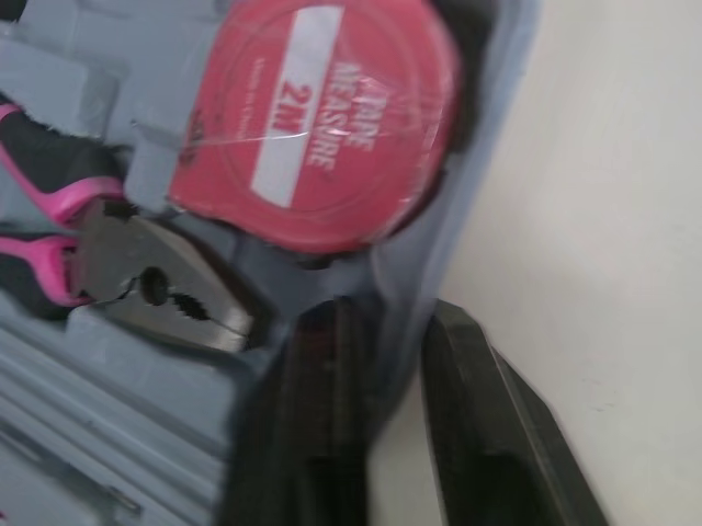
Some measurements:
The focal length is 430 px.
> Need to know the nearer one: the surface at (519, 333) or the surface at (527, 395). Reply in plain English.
That would be the surface at (527, 395).
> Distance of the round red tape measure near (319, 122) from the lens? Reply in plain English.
85mm or so.
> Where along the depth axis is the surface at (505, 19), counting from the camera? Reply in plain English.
It's roughly 78mm from the lens.
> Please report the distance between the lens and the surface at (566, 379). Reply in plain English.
96mm, roughly.
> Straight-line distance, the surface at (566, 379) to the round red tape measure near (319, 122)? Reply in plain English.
My estimate is 78mm.
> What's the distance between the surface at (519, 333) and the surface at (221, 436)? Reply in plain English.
~73mm
